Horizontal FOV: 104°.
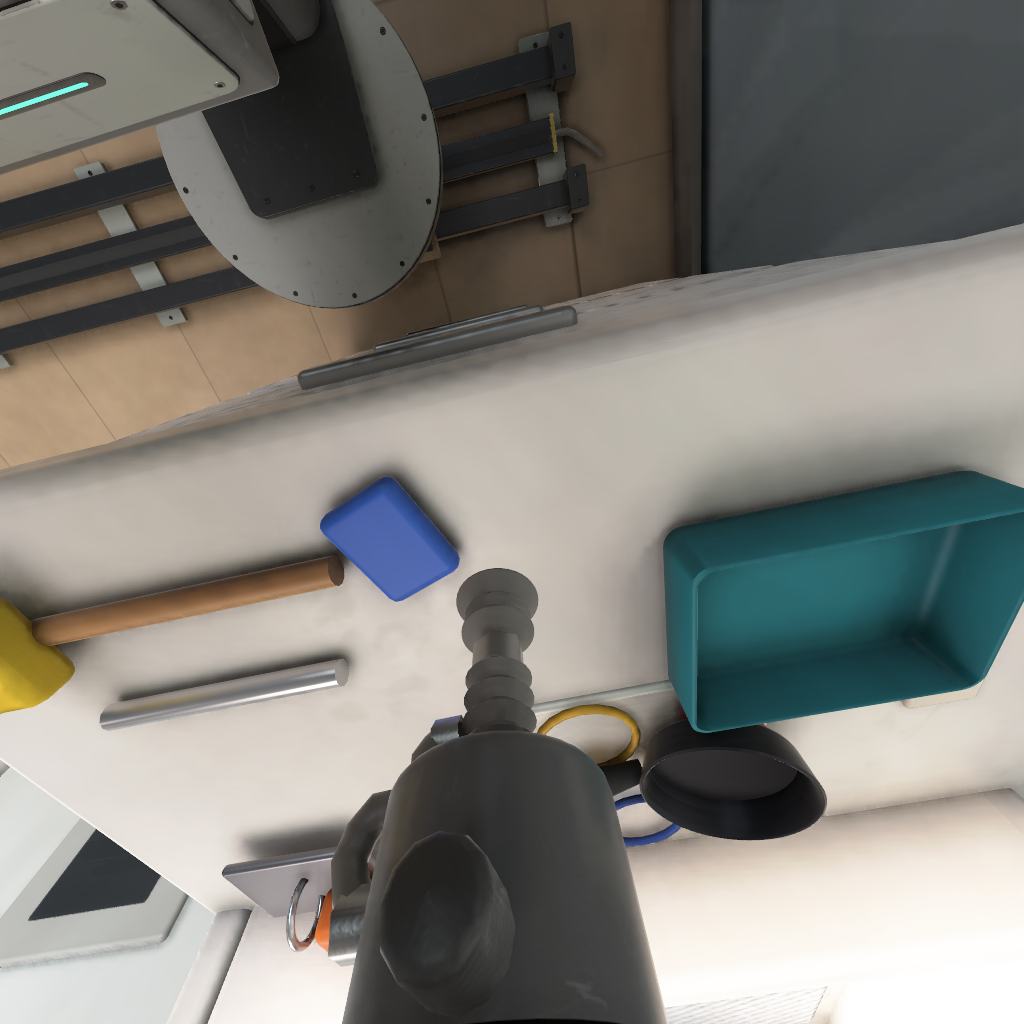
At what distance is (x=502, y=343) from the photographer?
13.53 inches

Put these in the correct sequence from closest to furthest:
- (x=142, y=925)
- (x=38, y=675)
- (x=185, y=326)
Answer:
1. (x=38, y=675)
2. (x=142, y=925)
3. (x=185, y=326)

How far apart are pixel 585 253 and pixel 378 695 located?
1012 mm

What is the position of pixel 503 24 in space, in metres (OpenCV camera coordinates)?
(-0.016, -0.916, 0.752)

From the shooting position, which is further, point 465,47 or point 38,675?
point 465,47

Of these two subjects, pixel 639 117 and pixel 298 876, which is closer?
pixel 298 876

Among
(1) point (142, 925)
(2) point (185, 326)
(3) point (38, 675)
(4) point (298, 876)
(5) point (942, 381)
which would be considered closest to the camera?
(5) point (942, 381)

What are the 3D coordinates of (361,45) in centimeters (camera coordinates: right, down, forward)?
(-21.9, -68.0, 58.3)

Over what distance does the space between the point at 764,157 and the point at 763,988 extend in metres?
1.000

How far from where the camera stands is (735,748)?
0.236m

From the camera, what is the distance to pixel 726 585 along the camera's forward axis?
228 mm

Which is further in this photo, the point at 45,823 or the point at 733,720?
the point at 45,823

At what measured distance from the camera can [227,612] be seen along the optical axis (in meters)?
0.226

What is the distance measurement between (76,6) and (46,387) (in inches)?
55.55

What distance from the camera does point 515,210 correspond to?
0.851 m

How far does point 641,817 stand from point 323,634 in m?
0.316

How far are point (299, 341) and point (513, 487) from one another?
3.386ft

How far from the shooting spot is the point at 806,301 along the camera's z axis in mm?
168

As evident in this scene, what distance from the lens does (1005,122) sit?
0.350m

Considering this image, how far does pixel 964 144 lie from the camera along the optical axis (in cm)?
38.1

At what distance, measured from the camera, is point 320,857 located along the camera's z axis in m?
0.315

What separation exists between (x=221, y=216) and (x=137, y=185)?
13.59 inches

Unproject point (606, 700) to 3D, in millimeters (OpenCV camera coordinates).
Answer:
(63, 126, 267)
